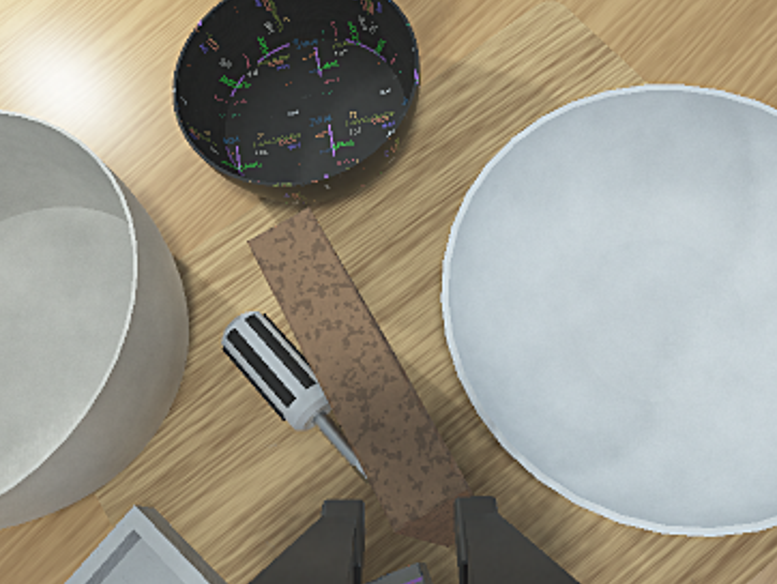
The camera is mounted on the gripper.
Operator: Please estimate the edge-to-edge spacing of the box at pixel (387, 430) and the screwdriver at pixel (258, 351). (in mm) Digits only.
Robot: 11
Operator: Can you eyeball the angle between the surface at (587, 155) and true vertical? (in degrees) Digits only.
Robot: 43
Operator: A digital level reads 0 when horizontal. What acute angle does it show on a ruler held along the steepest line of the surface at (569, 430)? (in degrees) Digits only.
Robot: 34
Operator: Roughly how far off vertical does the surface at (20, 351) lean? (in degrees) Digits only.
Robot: 90
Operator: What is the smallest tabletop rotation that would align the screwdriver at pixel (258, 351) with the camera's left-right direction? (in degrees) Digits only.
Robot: 48
